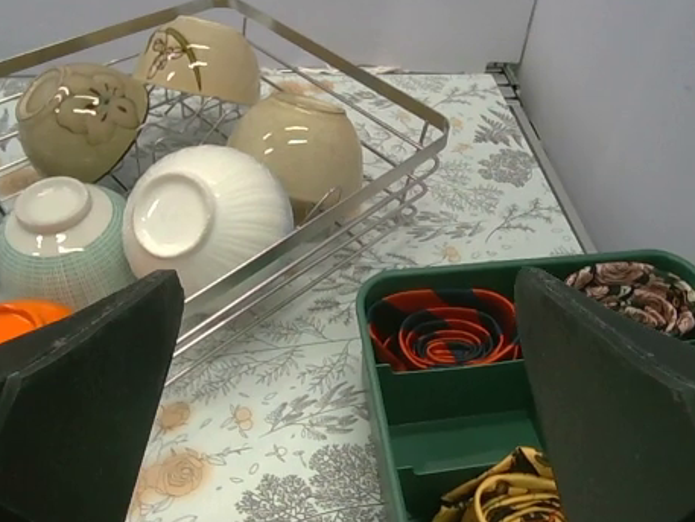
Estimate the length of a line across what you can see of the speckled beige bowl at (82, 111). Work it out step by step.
True size: about 9.7 cm
Edge pixels: (23, 94), (128, 147)
Size in pixels = sqrt((128 - 23)^2 + (147 - 94)^2) = 118 px
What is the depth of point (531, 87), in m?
0.719
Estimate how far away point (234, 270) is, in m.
0.349
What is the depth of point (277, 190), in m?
0.400
